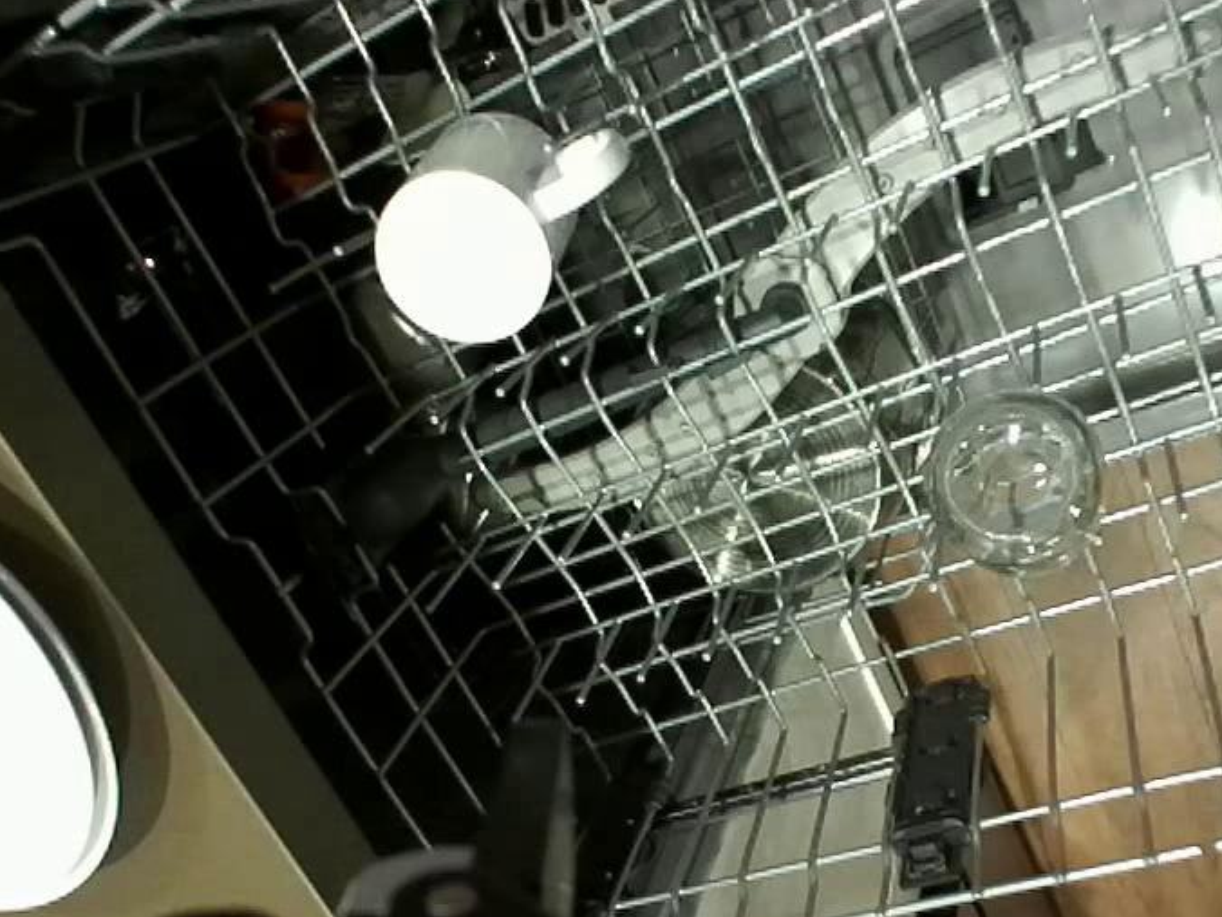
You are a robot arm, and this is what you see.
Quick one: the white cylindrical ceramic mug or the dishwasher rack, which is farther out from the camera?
The more distant is the dishwasher rack.
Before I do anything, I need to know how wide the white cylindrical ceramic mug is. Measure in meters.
My estimate is 0.07 m.
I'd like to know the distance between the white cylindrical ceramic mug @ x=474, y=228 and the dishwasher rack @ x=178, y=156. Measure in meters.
roughly 0.22 m
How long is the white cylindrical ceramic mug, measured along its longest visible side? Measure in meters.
Best guess, 0.12 m.
